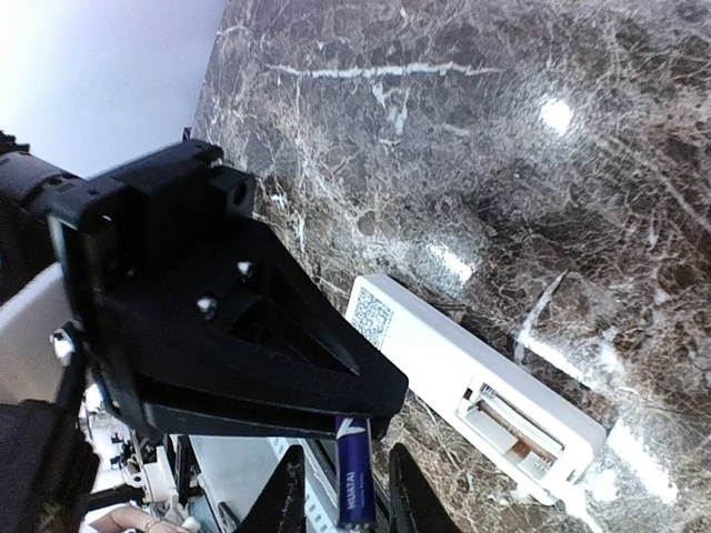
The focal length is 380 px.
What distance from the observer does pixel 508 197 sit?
15.6 centimetres

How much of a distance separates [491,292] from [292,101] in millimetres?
238

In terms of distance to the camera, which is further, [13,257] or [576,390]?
[576,390]

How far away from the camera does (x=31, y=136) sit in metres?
0.479

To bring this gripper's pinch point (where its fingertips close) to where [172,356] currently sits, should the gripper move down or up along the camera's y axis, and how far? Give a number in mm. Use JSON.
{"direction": "up", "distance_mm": 29}

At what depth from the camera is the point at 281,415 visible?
0.355ft

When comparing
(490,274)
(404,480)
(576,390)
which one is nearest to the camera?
(404,480)

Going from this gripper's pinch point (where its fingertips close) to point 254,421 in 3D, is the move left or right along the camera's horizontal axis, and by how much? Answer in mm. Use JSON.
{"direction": "left", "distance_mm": 27}

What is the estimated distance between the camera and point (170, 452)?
82.0 cm

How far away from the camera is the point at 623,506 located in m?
0.105

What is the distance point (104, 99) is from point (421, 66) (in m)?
0.585

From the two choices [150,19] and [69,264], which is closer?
[69,264]

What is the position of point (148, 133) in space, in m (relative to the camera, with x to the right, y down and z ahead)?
(-0.356, -0.242, 0.597)

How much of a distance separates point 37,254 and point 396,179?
181 mm

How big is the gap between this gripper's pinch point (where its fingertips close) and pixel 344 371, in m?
0.033

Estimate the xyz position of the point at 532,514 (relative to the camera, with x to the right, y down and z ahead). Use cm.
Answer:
(8.9, 11.7, 13.9)

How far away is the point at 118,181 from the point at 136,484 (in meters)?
1.060

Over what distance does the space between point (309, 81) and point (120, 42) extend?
441mm

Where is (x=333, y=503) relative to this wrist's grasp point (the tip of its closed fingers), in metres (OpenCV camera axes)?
(-0.009, 0.135, 0.169)

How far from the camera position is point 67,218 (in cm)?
7.4

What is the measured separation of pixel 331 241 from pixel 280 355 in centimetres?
16.9

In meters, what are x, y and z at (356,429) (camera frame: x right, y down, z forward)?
(0.003, 0.046, 0.101)

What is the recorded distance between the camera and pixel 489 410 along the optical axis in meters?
0.154

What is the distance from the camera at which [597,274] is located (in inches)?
4.88

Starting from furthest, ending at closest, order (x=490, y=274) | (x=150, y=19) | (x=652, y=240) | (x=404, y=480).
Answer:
(x=150, y=19) → (x=490, y=274) → (x=652, y=240) → (x=404, y=480)

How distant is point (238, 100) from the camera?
0.413 meters

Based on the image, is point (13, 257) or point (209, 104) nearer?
point (13, 257)
